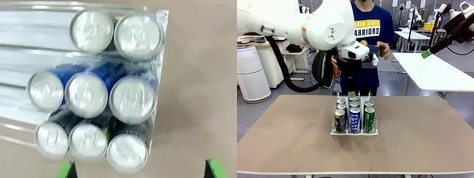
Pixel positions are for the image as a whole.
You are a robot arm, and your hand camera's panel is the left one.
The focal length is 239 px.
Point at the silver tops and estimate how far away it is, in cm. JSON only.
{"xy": [87, 92], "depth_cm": 26.8}
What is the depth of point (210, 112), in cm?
40.3
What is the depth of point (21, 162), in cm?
45.8
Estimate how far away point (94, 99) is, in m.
0.27
